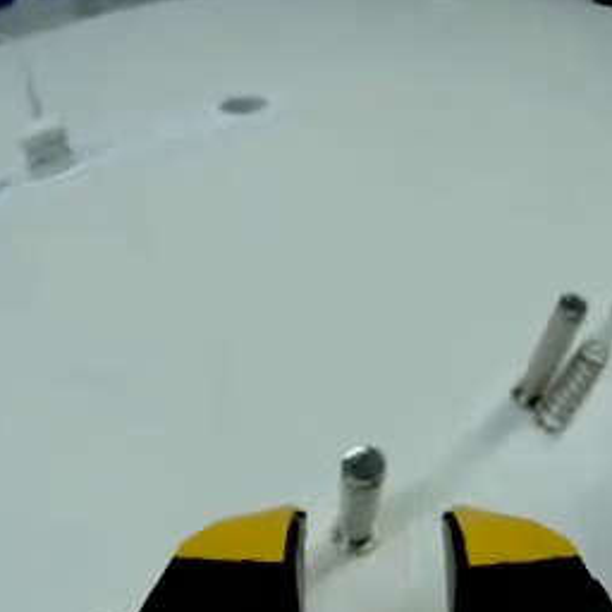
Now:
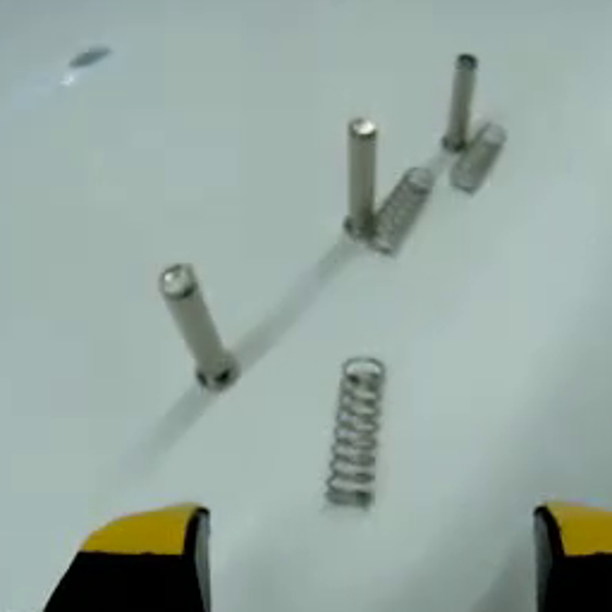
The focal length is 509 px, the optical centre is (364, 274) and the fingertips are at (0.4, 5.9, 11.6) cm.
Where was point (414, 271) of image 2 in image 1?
[576, 458]
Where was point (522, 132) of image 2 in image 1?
out of view
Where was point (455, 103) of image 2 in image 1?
out of view
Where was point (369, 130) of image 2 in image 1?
[578, 308]
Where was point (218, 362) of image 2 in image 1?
[362, 529]
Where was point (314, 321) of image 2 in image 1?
[468, 496]
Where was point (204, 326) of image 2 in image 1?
[371, 506]
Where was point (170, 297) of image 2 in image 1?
[353, 478]
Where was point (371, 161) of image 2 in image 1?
[569, 340]
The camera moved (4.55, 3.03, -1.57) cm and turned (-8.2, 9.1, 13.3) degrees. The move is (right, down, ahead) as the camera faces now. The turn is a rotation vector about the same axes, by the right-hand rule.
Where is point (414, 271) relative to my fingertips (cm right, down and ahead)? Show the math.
Match in image 1: (576, 458)
Lens distortion: too large to triangulate
Depth ≈ 22.2 cm
Right of the camera = (x - centre x) · depth / focal length = (414 - 364) · 22.2 / 509 = 2.2 cm
Down from the camera = (y - centre y) · depth / focal length = (271 - 274) · 22.2 / 509 = -0.1 cm
Offset = (right, down, depth) - fingertips = (2.2, -0.1, 22.2) - (0.4, 5.9, 11.6) = (1.8, -6.0, 10.6) cm
Would closing now pinch that exact spot? no
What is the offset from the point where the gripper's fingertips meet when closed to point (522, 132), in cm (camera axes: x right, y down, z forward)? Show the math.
Match in image 1: out of view, so can't triangulate
Depth ≈ 29.8 cm
Right of the camera ≈ 9.8 cm
Down from the camera ≈ -8.9 cm
Offset = (right, down, depth) - fingertips = (9.8, -8.9, 29.8) - (0.4, 5.9, 11.6) = (9.4, -14.8, 18.2) cm
Would closing now pinch that exact spot? no
